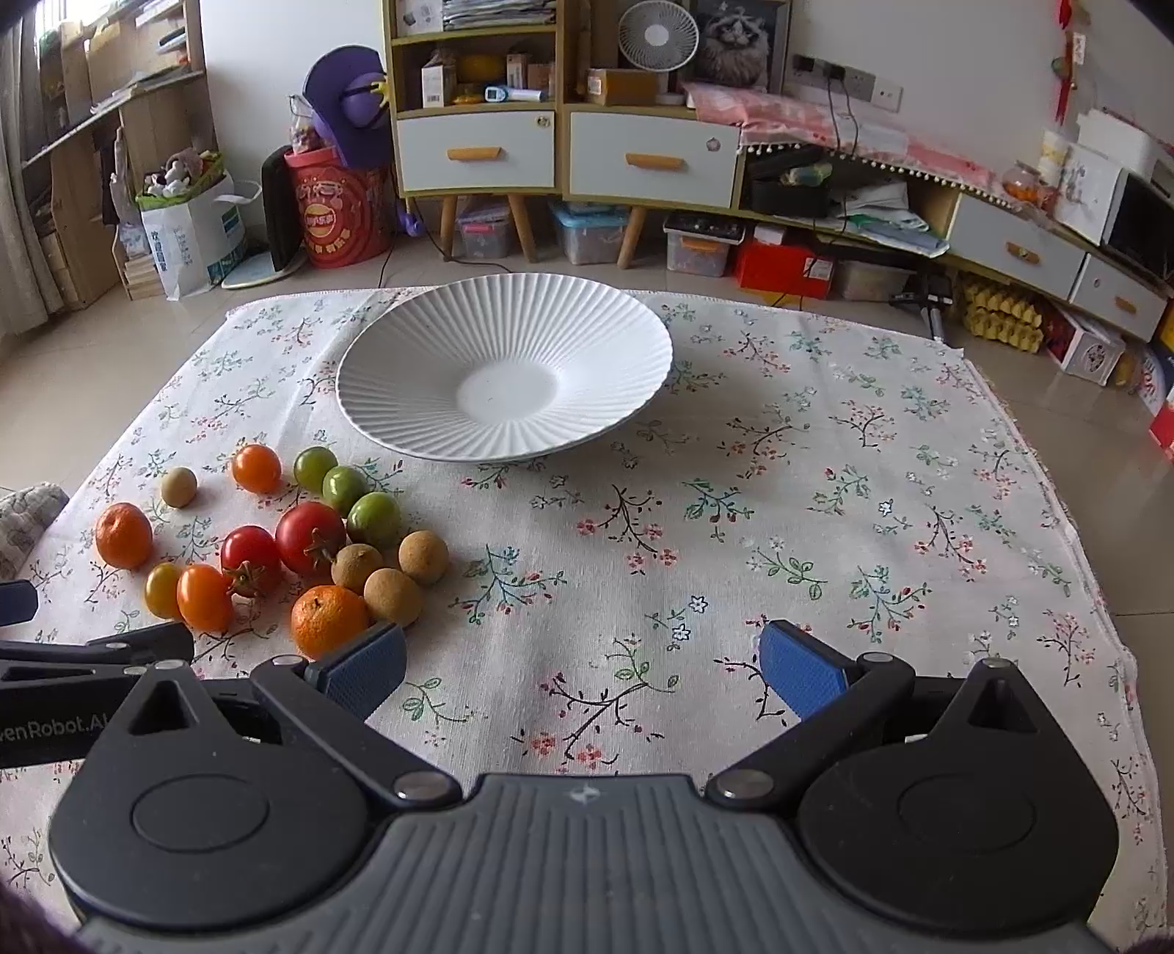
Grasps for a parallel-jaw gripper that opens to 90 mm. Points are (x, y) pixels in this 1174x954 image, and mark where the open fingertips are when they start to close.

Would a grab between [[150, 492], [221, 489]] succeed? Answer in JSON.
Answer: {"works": true}

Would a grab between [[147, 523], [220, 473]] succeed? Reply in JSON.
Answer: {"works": false, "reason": "blocked"}

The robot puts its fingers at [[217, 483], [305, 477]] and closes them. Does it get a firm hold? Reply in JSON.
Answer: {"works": false, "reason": "blocked"}

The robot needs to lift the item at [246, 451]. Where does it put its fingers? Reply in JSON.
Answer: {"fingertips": [[226, 487], [295, 455]]}

